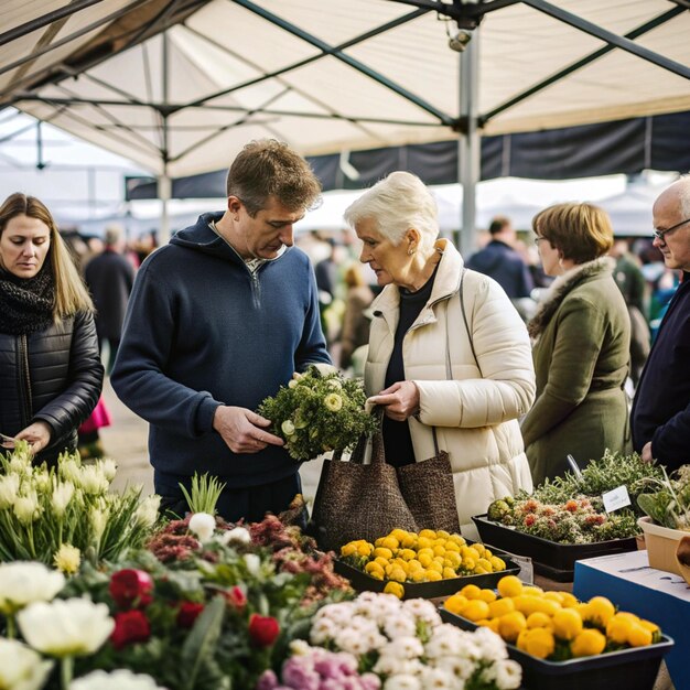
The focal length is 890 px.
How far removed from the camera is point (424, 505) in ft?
7.88

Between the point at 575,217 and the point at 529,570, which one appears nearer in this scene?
the point at 529,570

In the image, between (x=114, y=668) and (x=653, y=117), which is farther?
(x=653, y=117)

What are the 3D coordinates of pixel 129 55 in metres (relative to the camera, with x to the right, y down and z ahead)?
(-2.15, -2.89, 8.94)

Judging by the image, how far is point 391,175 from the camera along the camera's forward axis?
260 centimetres

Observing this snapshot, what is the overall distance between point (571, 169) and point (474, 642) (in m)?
4.96

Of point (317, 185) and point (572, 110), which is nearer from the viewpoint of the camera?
point (317, 185)

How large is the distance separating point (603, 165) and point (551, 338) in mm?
2605

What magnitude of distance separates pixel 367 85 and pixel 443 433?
470 centimetres

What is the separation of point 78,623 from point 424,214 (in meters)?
1.77

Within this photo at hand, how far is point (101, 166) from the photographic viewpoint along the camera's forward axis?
1869 centimetres

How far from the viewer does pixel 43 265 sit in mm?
3215

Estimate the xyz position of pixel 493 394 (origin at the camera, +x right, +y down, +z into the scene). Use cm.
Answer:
(41, 13, 245)

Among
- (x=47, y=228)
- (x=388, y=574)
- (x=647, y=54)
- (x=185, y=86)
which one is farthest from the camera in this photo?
(x=185, y=86)

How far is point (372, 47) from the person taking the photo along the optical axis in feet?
19.6

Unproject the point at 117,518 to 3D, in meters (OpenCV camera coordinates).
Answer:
(-0.47, 0.36, 1.85)

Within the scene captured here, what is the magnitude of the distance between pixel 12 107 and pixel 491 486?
21.6ft

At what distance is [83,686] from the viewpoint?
3.35 feet

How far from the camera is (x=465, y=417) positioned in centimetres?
244

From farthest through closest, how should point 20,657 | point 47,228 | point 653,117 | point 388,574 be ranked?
point 653,117
point 47,228
point 388,574
point 20,657

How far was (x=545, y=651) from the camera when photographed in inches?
62.7

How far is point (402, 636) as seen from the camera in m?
1.46

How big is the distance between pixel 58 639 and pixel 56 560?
59 centimetres
